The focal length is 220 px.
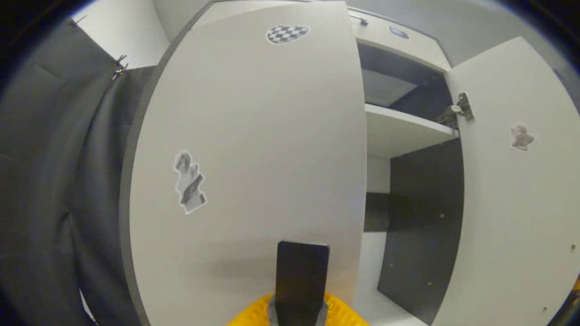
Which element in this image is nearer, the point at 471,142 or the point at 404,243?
the point at 471,142

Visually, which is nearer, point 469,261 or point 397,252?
point 469,261

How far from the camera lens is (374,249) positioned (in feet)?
1.08

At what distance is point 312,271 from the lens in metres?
0.11

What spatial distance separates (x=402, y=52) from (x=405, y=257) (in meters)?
0.33

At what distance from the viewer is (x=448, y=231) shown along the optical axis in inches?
7.57

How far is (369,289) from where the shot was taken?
1.010 feet

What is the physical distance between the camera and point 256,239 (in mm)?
144

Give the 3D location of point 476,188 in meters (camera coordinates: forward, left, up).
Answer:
(0.159, -0.196, -0.020)

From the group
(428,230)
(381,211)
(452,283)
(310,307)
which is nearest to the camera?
(310,307)

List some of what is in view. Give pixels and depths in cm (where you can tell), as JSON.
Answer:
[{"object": "black upright handle", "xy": [302, 263], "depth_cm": 11.3}, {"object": "white shelf", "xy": [402, 131]}, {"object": "hinge", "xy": [459, 110], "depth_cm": 18.1}]

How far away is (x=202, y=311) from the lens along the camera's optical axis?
0.13m

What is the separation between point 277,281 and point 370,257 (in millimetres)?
282

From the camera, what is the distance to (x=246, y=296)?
13.6 centimetres

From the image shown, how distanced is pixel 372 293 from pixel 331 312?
287 millimetres

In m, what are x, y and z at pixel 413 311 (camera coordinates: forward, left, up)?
(0.195, -0.181, -0.235)

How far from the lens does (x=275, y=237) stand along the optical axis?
144mm

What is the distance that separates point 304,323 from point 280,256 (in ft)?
0.19
